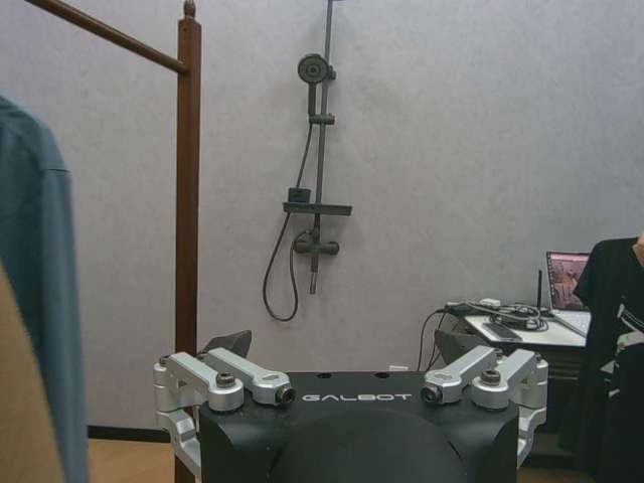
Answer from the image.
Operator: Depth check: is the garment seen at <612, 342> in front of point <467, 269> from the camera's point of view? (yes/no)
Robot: Yes
